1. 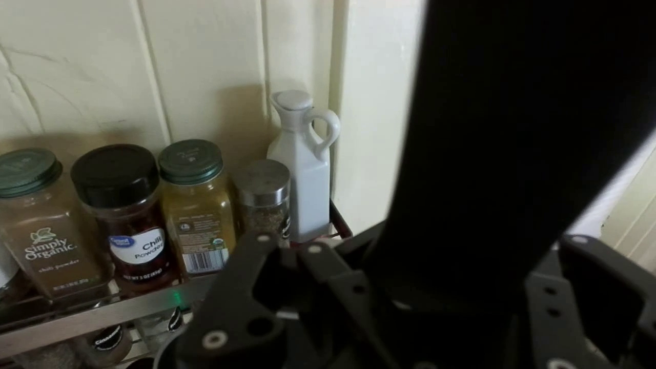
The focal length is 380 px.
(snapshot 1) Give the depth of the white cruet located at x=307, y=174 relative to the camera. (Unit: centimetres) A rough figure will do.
31
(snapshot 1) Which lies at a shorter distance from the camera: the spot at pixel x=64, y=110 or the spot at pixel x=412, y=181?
spot at pixel x=412, y=181
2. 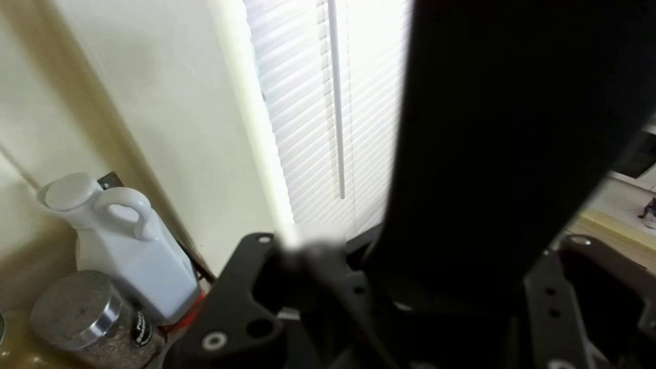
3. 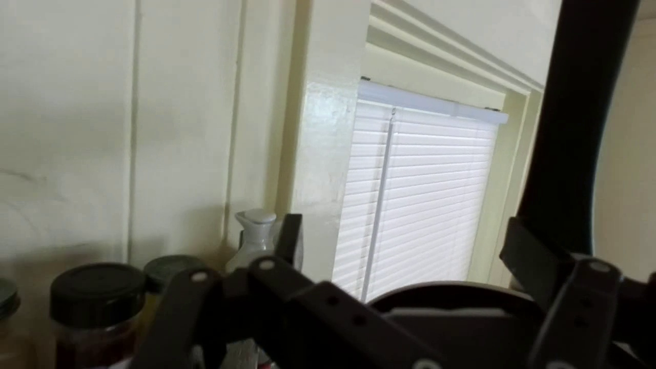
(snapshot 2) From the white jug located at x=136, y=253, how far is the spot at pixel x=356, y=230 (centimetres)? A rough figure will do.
65
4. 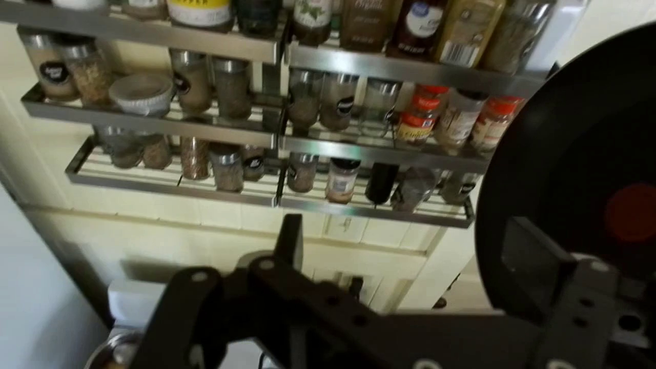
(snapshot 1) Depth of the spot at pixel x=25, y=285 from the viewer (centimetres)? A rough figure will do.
29
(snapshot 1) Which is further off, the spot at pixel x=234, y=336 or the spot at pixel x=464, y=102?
spot at pixel x=234, y=336
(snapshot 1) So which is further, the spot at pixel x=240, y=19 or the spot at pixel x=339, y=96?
spot at pixel x=339, y=96
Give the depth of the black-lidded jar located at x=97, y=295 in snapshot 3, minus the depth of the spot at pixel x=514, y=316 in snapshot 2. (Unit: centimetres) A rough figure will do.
12
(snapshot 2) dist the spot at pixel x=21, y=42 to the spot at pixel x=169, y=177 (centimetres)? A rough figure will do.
12
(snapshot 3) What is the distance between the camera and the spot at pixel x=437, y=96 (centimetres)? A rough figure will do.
77
